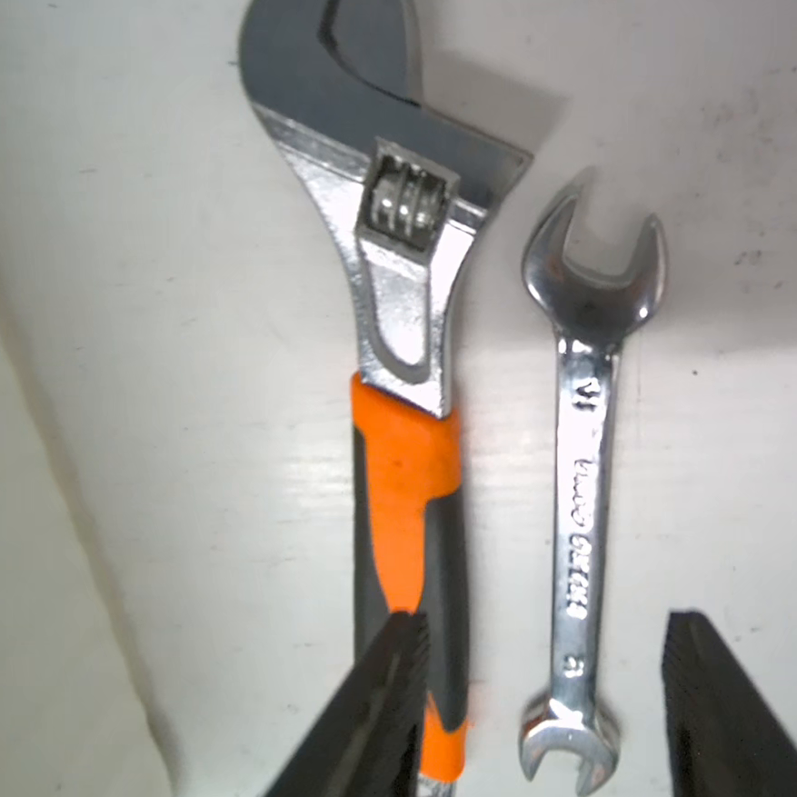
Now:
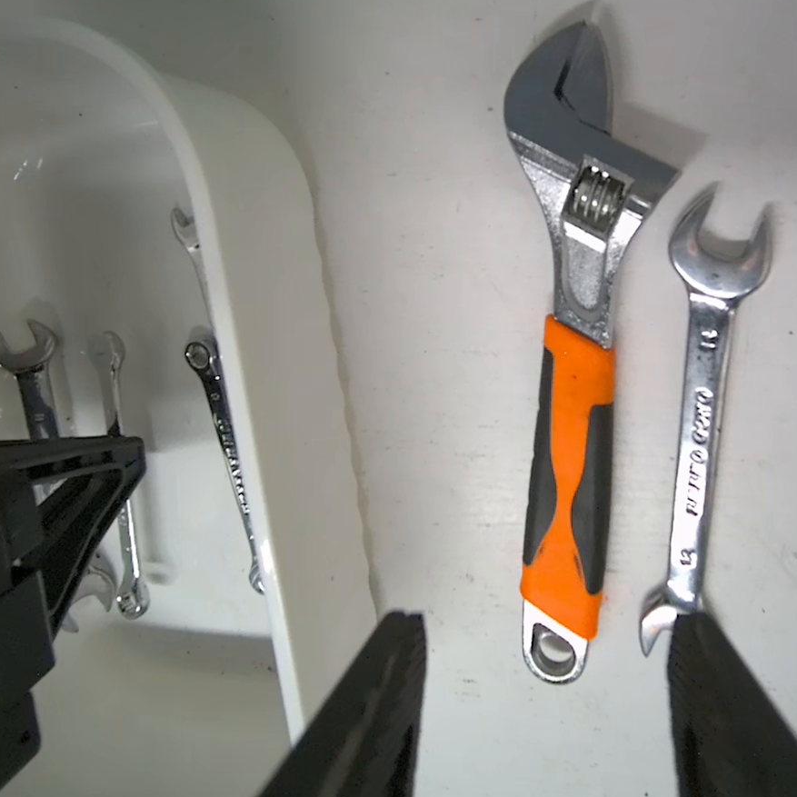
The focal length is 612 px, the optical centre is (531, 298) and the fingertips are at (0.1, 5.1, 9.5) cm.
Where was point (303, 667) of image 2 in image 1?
out of view
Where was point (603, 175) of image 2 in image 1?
[413, 168]
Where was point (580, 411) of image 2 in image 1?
[410, 507]
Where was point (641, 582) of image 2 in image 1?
[517, 691]
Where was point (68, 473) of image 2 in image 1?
out of view
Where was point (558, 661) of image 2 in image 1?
out of view
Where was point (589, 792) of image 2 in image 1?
out of view
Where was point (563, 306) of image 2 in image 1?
[374, 363]
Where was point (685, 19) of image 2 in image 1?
out of view
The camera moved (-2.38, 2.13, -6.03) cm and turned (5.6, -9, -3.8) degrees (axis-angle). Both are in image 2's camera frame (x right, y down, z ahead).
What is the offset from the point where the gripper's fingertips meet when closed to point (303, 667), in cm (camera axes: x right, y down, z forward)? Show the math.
Match in image 1: out of view, so can't triangulate
Depth by eye ≈ 17.4 cm
Right of the camera ≈ -6.5 cm
Down from the camera ≈ 9.8 cm
Offset = (right, down, depth) − fingertips = (-6.5, 9.8, 17.4) − (0.1, 5.1, 9.5) = (-6.6, 4.7, 7.9) cm
Between the fingers? no
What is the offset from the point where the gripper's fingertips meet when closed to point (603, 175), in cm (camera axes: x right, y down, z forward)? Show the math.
Match in image 1: (413, 168)
Lens distortion: small
Without the rotation = (413, 168) rotated by (-5.6, 9, 3.8) degrees = (518, 227)
Shift in x = 518 − 603 = -85 px
Pixels from centre = 518 − 531 = -13 px
Depth = (focal length × move right − pixels from centre × move ahead) / shift = (612 × (-2.38) − (-13) × (-6.03)) / (-85) = (-1456.56 − 78.39) / (-85) = -1534.95 / (-85) = 18.1 cm
Right of the camera ≈ 2.1 cm
Down from the camera ≈ -3.4 cm
Offset = (right, down, depth) − fingertips = (2.1, -3.4, 18.1) − (0.1, 5.1, 9.5) = (2.0, -8.5, 8.6) cm
Between the fingers? no
